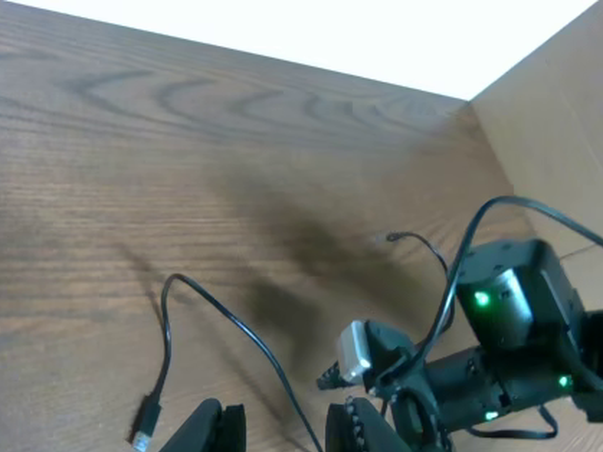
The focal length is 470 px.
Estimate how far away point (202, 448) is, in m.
0.072
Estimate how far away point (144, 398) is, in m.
0.395
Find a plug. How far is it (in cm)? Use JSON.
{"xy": [147, 416], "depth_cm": 38.7}
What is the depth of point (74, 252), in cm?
40.9
